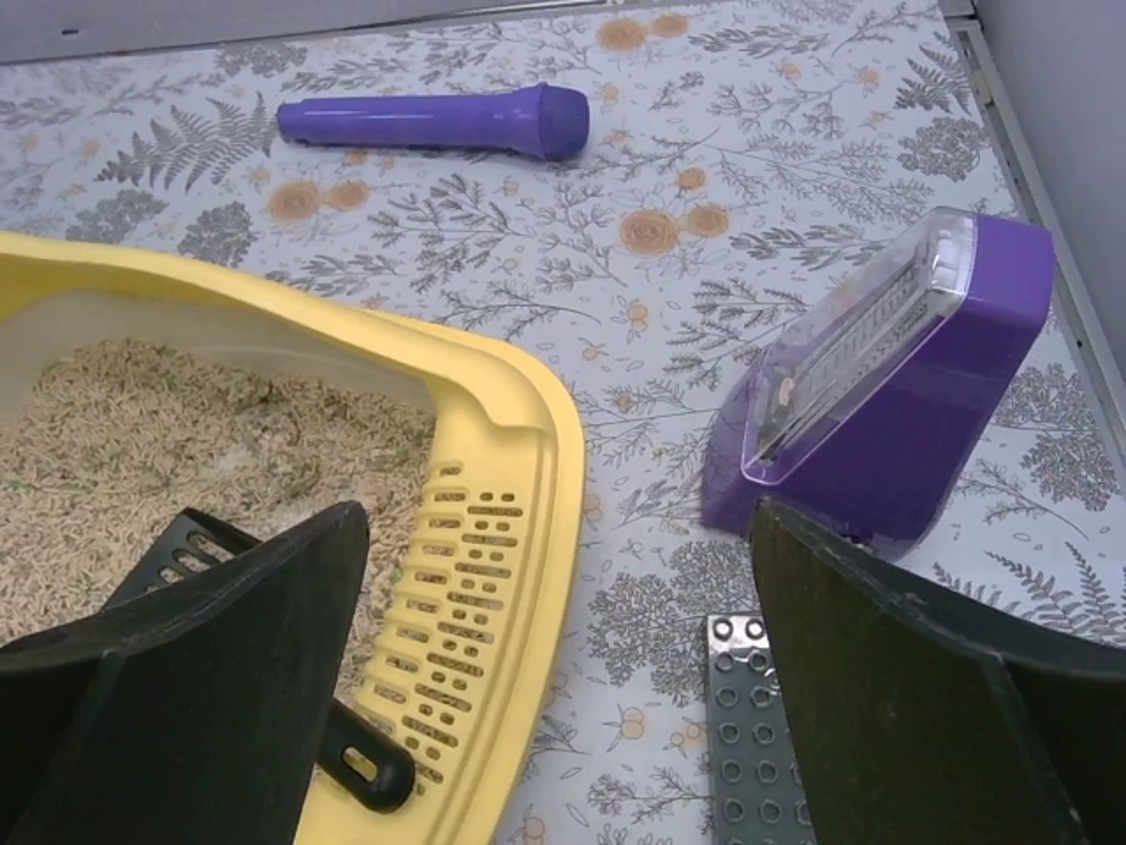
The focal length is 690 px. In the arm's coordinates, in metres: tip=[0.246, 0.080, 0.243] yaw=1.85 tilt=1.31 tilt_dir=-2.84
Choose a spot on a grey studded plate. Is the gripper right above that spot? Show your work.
Grey studded plate: pixel (757, 782)
Spot straight below the gripper: (600, 654)
Error right in the picture ≈ 0.071 m
Error up in the picture ≈ -0.059 m
Picture right, in the arm's axes = (cos(yaw), sin(yaw)) = (cos(1.85), sin(1.85)) = (-0.276, 0.961)
Picture up, in the arm's axes = (-sin(yaw), cos(yaw)) = (-0.961, -0.276)
Move = error right × picture right + error up × picture up = 0.071 × (-0.276, 0.961) + (-0.059) × (-0.961, -0.276) = (0.037, 0.085) m
Target = tip + move = (0.246, 0.080) + (0.037, 0.085) = (0.283, 0.165) m
Length of the move = √(0.037² + 0.085²) = 0.093 m
Lined up (within 0.02 m)? 0.093 ≥ 0.02, so no
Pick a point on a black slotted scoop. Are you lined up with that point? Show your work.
Black slotted scoop: pixel (197, 541)
Spot straight below the gripper: (600, 654)
Error right in the picture ≈ -0.223 m
Error up in the picture ≈ 0.059 m
Picture right, in the arm's axes = (cos(yaw), sin(yaw)) = (cos(1.85), sin(1.85)) = (-0.276, 0.961)
Picture up, in the arm's axes = (-sin(yaw), cos(yaw)) = (-0.961, -0.276)
Move = error right × picture right + error up × picture up = -0.223 × (-0.276, 0.961) + 0.059 × (-0.961, -0.276) = (0.005, -0.231) m
Target = tip + move = (0.246, 0.080) + (0.005, -0.231) = (0.251, -0.151) m
Length of the move = √(0.005² + (-0.231)²) = 0.231 m
Lined up (within 0.02 m)? 0.231 ≥ 0.02, so no
